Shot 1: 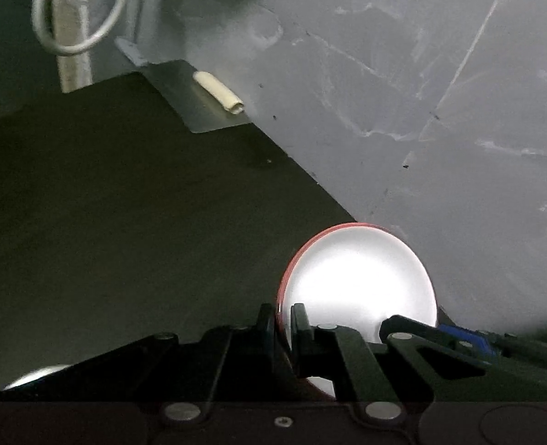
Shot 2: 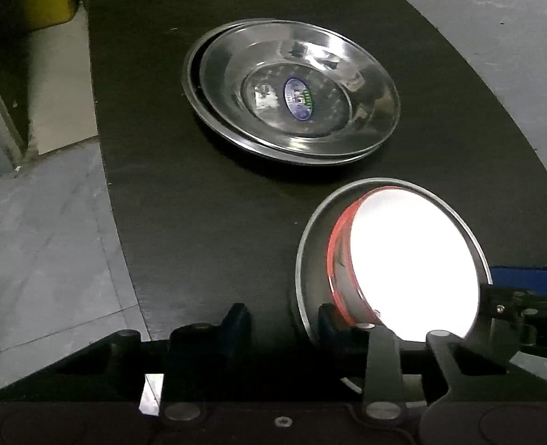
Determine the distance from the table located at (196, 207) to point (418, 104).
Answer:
251 mm
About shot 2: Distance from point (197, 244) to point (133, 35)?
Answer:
223 mm
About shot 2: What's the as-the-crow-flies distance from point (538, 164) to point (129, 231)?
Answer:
465 mm
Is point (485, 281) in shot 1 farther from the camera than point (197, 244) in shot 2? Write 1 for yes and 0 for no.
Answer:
1
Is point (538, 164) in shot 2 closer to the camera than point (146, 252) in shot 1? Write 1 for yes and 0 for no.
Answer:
0
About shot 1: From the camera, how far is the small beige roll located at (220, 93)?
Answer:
408 mm
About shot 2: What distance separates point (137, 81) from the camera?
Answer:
248 mm
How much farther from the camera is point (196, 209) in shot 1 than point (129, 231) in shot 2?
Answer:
116 mm
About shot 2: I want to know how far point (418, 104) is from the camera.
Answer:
317 mm
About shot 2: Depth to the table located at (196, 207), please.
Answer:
213 mm
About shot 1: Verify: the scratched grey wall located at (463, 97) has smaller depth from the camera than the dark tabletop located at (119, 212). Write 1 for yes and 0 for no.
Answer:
1
